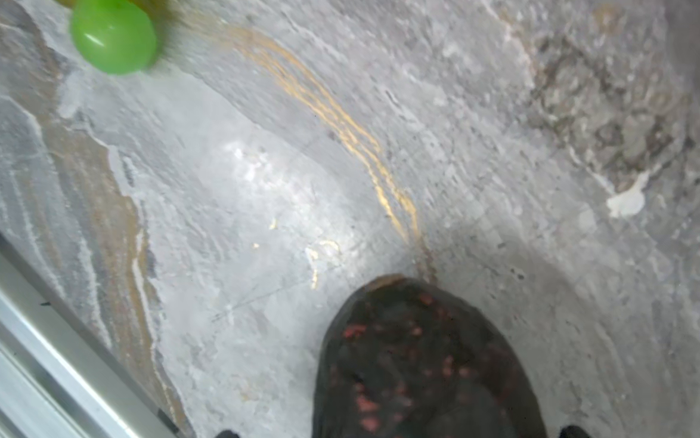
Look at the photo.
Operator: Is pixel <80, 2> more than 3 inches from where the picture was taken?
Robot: Yes
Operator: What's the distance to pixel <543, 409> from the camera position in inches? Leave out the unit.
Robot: 4.0
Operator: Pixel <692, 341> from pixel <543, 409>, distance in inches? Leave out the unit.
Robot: 1.5
